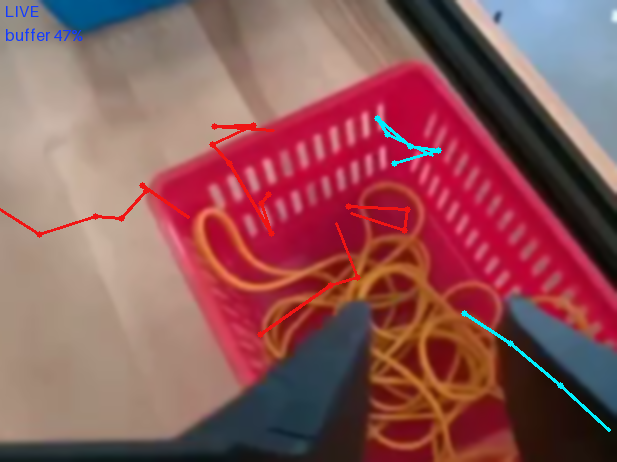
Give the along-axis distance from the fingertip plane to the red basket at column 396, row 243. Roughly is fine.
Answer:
Approx. 0.12 meters.
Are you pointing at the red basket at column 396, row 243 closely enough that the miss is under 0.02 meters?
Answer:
no
